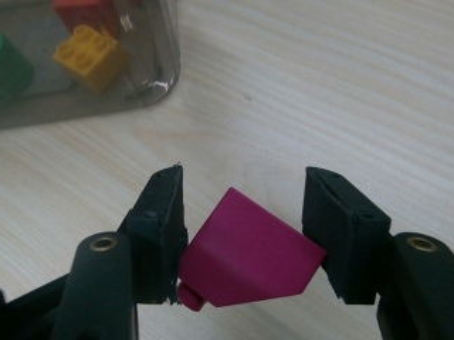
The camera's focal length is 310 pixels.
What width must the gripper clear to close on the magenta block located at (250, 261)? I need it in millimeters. Maybe 29 mm.
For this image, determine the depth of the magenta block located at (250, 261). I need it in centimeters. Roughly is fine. Maybe 9 cm.
